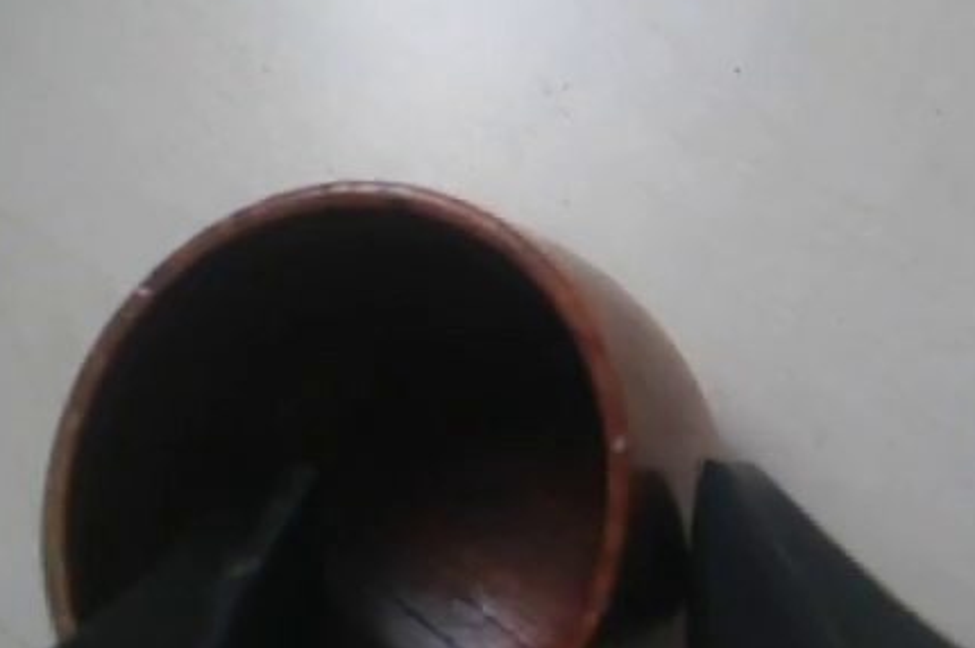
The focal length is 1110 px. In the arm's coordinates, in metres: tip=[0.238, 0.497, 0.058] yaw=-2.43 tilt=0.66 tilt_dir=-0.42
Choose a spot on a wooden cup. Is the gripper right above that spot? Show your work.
Wooden cup: at (502, 424)
Spot straight below the gripper: (634, 531)
Error right in the picture ≈ -0.018 m
Error up in the picture ≈ 0.016 m
Picture right, in the arm's axes = (cos(yaw), sin(yaw)) = (cos(-2.43), sin(-2.43)) = (-0.757, -0.653)
Picture up, in the arm's axes = (-sin(yaw), cos(yaw)) = (0.653, -0.757)
Move = error right * picture right + error up * picture up = -0.018 * (-0.757, -0.653) + 0.016 * (0.653, -0.757) = (0.024, 0.000) m
Target = tip + move = (0.238, 0.497) + (0.024, 0.000) = (0.262, 0.497) m
Length of the move = sqrt(0.024^2 + 0.000^2) = 0.024 m
Lined up (within 0.02 m)? 0.024 >= 0.02, so no
